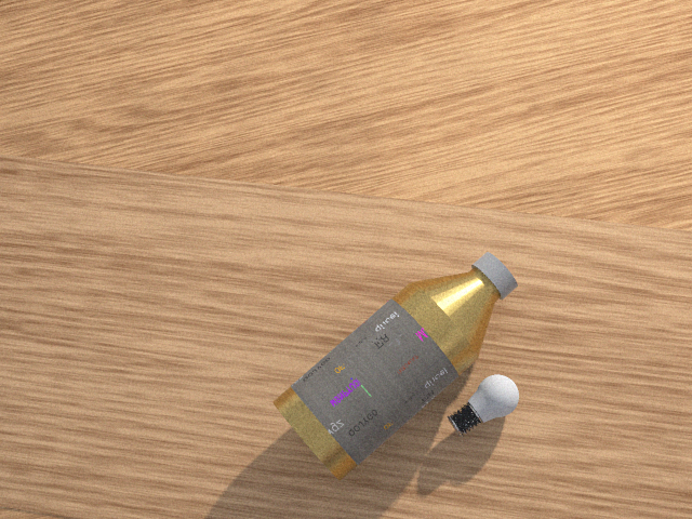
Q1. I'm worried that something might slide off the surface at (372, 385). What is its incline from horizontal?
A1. About 11 deg

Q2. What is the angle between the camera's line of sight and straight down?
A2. About 16 deg

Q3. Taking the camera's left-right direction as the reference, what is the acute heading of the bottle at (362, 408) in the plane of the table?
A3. About 41 deg

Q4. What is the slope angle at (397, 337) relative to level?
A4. About 10 deg

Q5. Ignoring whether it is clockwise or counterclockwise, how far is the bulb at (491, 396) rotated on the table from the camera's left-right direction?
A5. About 35 deg

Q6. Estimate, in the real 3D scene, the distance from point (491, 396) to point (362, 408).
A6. About 9 cm

